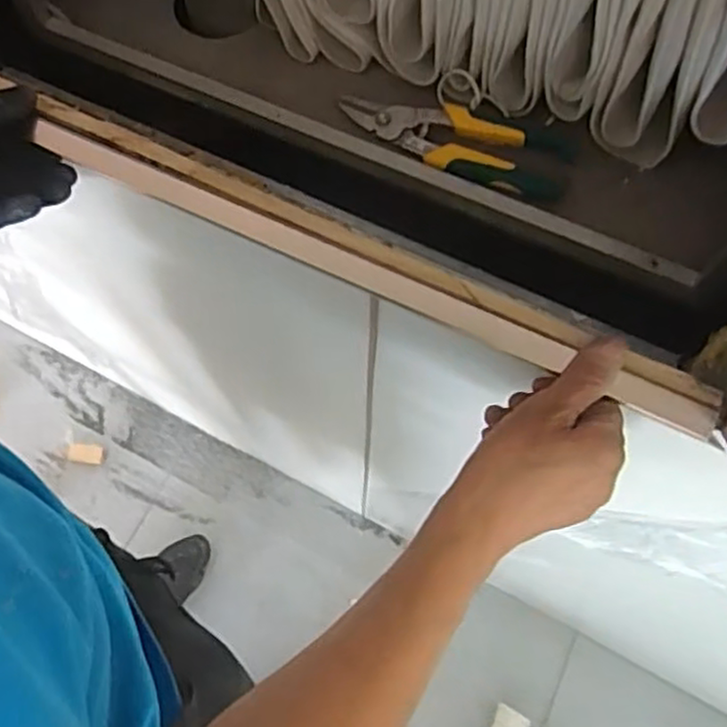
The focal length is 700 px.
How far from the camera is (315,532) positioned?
52.80 inches

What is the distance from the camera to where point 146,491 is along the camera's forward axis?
1.37 meters

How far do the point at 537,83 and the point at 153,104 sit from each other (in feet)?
1.16

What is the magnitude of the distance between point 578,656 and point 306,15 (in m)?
1.08

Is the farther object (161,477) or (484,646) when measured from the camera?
(161,477)

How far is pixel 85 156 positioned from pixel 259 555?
3.336 ft

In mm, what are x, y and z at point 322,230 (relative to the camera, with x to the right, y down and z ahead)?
(-27, -86, 443)

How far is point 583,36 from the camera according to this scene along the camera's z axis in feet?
1.71

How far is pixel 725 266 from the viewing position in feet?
1.62

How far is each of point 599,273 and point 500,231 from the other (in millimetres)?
81

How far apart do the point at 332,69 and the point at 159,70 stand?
0.511 ft

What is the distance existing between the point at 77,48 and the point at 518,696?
1145 mm

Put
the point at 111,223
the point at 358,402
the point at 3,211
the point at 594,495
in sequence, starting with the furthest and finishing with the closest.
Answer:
the point at 358,402 > the point at 111,223 > the point at 3,211 > the point at 594,495

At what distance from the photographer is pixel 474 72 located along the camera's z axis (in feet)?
1.89

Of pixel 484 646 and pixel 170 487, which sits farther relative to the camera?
pixel 170 487

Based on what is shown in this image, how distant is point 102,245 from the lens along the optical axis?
654 mm

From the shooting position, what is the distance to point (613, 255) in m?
0.52

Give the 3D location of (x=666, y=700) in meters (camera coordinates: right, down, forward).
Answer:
(0.487, 0.542, 1.199)

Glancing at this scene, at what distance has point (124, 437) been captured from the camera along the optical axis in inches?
55.89

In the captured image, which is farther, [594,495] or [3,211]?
[3,211]

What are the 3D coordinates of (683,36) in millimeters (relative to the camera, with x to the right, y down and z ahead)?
(218, -224, 480)

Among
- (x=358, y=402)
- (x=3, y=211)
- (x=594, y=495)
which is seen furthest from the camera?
(x=358, y=402)

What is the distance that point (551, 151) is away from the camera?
1.875ft
